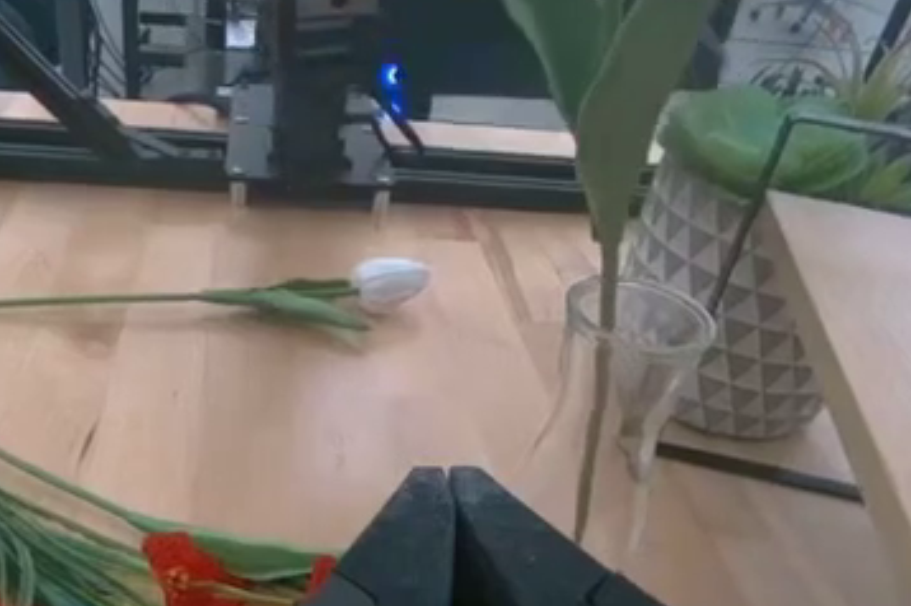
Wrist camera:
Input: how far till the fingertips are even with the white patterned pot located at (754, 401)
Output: 29.9 centimetres
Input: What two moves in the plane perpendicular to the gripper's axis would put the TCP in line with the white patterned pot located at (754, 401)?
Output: right: 19.0 centimetres, down: 10.7 centimetres
